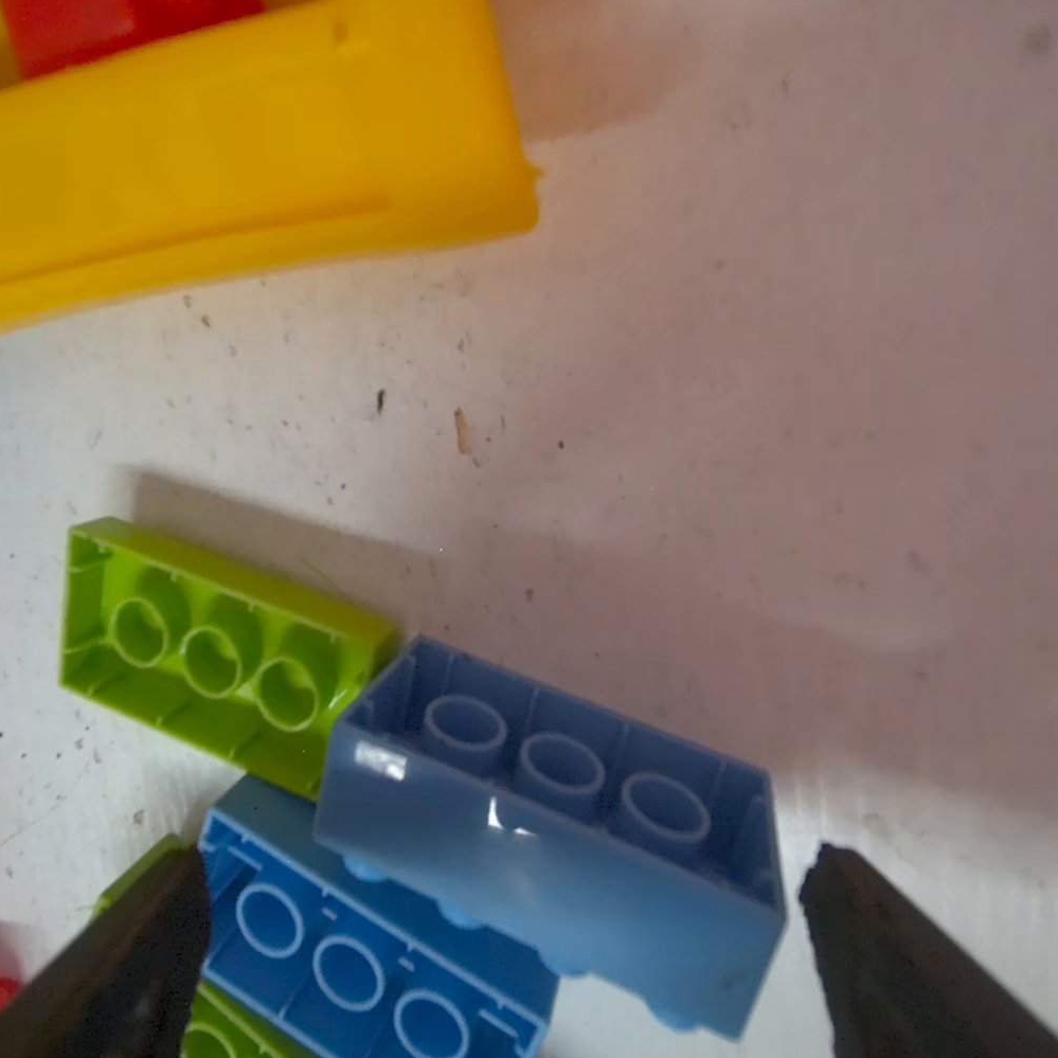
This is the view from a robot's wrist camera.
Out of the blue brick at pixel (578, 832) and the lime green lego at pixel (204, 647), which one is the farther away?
the lime green lego
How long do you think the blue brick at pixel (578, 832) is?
6.4 centimeters
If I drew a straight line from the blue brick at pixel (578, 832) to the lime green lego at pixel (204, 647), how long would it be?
7.9 centimeters
